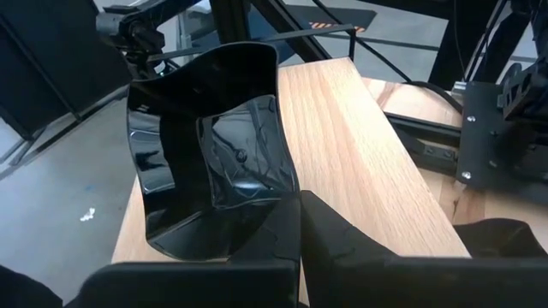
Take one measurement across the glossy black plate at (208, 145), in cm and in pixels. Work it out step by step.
Physical span ≈ 8.3 cm
Edges: (135, 165), (285, 141)
Span in the image = √((285 − 135)² + (165 − 141)²) = 152 px
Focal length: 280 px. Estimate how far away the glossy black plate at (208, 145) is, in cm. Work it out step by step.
Depth = focal length × physical span ÷ span in the image = 280 × 8.3 ÷ 152 = 15.3 cm
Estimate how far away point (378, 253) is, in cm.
6.0
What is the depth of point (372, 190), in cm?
17.3
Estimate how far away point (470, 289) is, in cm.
3.5
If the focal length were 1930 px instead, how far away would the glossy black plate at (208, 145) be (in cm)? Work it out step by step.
Depth = focal length × physical span ÷ span in the image = 1930 × 8.3 ÷ 152 = 105.4 cm
